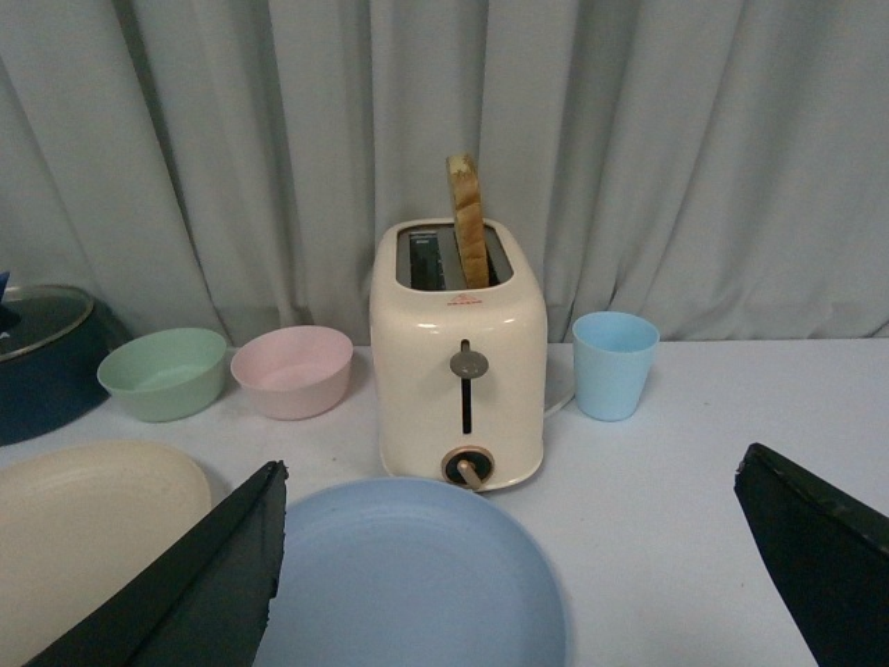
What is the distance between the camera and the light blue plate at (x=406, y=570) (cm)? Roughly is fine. That's 37 centimetres.
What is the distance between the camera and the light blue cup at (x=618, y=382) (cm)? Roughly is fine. That's 49 centimetres.
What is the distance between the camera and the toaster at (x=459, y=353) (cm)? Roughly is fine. That's 35 centimetres.
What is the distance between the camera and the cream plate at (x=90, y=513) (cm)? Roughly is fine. That's 42 centimetres.
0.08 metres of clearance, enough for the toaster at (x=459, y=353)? no
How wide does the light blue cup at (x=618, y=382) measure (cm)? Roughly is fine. Just about 7 centimetres.
